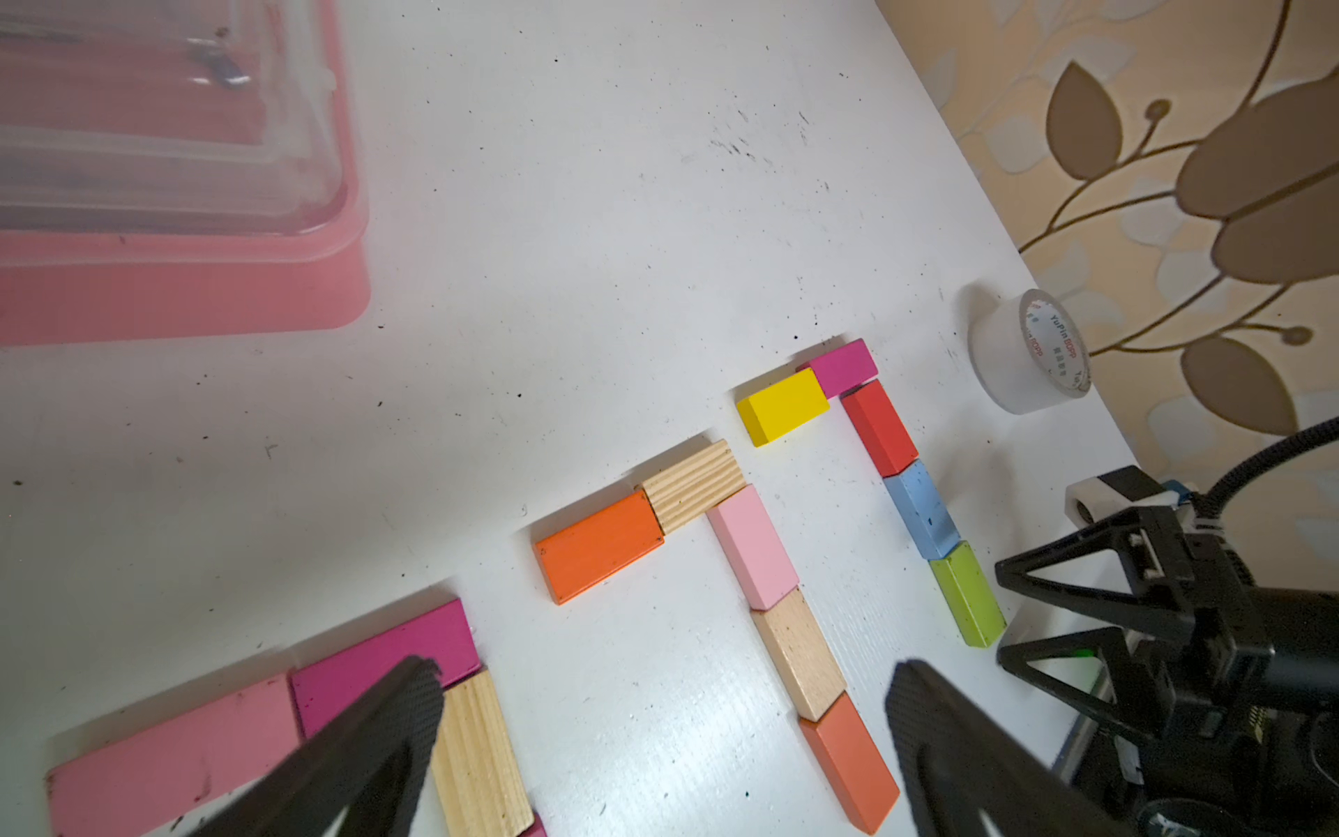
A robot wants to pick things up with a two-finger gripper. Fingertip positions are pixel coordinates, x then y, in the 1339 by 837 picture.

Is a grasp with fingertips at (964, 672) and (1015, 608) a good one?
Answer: No

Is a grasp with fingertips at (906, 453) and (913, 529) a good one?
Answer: No

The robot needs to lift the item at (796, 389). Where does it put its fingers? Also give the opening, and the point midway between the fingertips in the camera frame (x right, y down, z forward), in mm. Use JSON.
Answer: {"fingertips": [[861, 481], [918, 432]], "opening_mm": 77, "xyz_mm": [163, 26, 340]}

